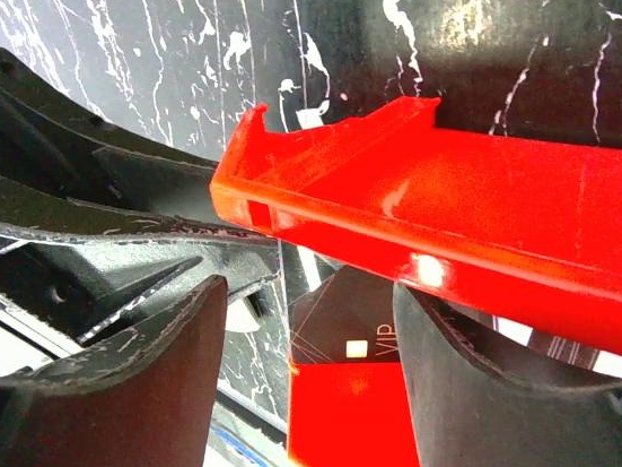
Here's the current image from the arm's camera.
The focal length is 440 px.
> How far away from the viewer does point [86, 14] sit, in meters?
Roughly 0.252 m.
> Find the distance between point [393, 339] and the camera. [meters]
Roughly 0.174 m.
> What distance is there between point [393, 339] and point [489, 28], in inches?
Roughly 4.5 in.
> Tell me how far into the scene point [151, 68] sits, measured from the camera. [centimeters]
Roughly 23.7 cm.
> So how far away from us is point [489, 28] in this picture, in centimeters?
Roughly 12.2 cm.
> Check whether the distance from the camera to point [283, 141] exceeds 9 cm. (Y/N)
Y.
